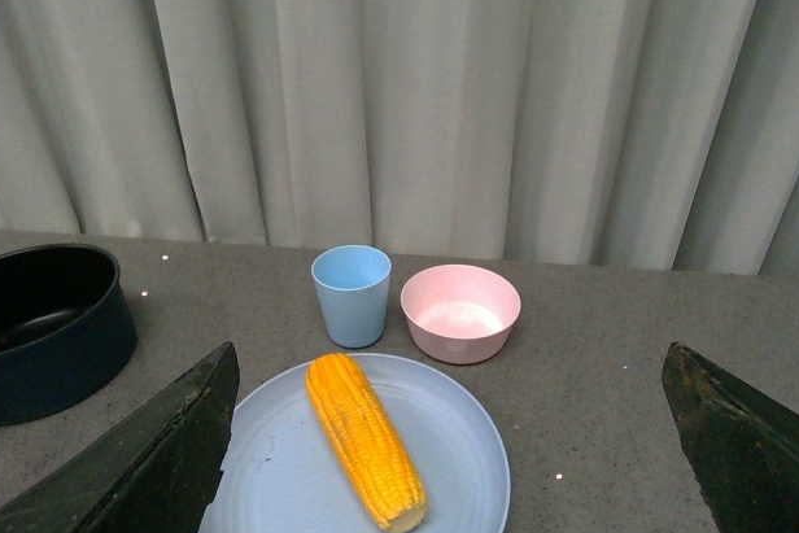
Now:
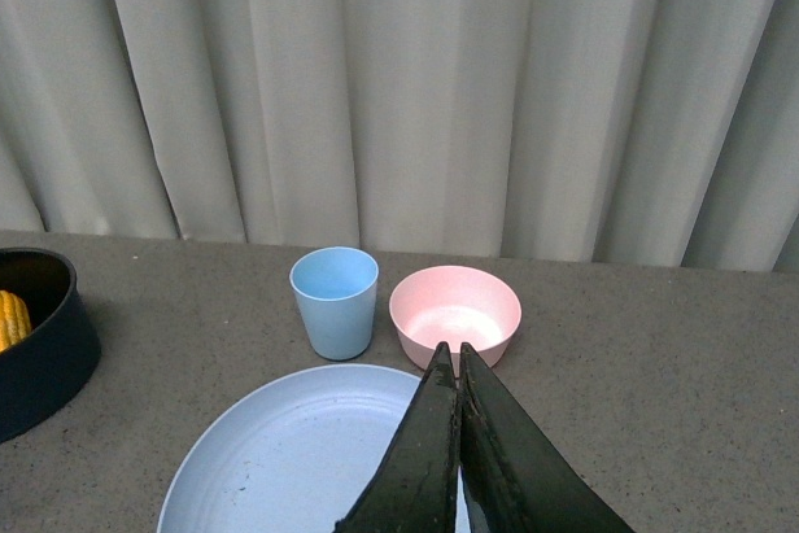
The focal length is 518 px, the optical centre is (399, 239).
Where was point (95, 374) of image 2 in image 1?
[133, 358]
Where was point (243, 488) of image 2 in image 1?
[268, 458]
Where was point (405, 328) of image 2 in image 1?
[415, 319]
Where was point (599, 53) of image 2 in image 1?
[592, 72]
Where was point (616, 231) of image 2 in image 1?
[612, 236]
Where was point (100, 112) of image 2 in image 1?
[138, 122]
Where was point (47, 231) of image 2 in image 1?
[83, 233]
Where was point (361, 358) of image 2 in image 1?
[374, 347]
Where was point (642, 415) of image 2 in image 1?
[631, 398]
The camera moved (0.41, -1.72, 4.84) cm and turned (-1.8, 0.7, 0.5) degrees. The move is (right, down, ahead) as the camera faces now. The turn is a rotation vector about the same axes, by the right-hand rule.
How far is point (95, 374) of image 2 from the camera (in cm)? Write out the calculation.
Same point in image 1: (133, 358)
Lens distortion: small
Without the rotation = (133, 358) rotated by (1.8, -0.7, -0.5) degrees = (128, 344)
Shift in x = 128 − 95 = 33 px
Pixels from centre = 128 − 399 = -271 px
Depth = (focal length × move right − pixels from centre × move ahead) / shift = (518 × 0.41 − (-271) × 4.84) / 33 = (212.38 − (-1311.64)) / 33 = 1524.02 / 33 = 46.2 cm
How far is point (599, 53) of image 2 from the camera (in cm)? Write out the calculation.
Same point in image 1: (592, 72)
Lens distortion: small
Without the rotation = (592, 72) rotated by (1.8, -0.7, -0.5) degrees = (585, 53)
Shift in x = 585 − 599 = -14 px
Pixels from centre = 585 − 399 = 186 px
Depth = (focal length × move right − pixels from centre × move ahead) / shift = (518 × 0.41 − 186 × 4.84) / (-14) = (212.38 − 900.24) / (-14) = -687.86 / (-14) = 49.1 cm
